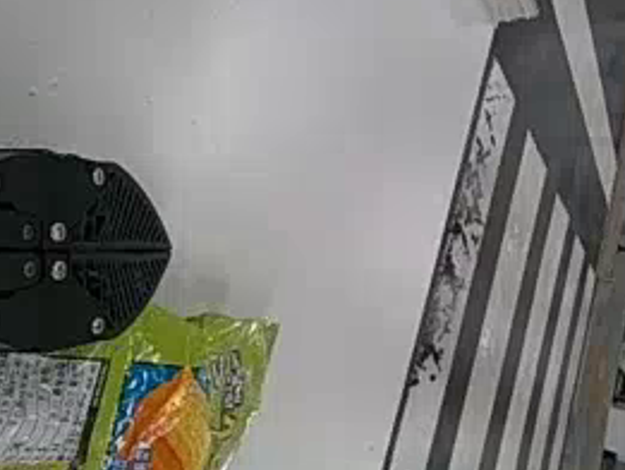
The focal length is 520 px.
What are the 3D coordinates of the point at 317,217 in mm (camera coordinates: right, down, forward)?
(3, -12, 354)

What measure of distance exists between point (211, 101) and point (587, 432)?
22.883 ft

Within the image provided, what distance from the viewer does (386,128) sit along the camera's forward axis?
0.413m

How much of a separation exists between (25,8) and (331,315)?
0.852ft

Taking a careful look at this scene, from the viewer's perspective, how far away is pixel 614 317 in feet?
20.908

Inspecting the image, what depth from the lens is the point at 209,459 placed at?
229mm

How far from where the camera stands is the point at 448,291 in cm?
245.3

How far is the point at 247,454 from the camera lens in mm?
321

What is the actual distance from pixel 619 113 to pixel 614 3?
4.294ft

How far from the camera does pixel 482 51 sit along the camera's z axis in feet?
1.788

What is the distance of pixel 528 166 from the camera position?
3.217 meters

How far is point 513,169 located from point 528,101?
0.428 metres

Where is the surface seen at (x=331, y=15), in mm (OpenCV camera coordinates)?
(13, -144, 343)

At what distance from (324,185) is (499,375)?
324.3 centimetres

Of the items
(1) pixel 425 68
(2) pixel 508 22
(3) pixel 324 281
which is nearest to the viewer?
(3) pixel 324 281

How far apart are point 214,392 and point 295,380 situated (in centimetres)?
12.6

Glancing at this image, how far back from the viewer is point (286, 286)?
33.5cm

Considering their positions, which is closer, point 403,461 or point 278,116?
point 278,116

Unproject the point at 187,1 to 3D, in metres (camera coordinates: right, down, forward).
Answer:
(-0.061, -0.114, 0.256)

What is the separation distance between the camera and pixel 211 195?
0.917 feet

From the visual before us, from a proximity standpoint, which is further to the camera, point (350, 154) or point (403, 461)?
point (403, 461)

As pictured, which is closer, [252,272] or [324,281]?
[252,272]

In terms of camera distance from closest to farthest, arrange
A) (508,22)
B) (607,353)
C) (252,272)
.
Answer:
(252,272)
(508,22)
(607,353)
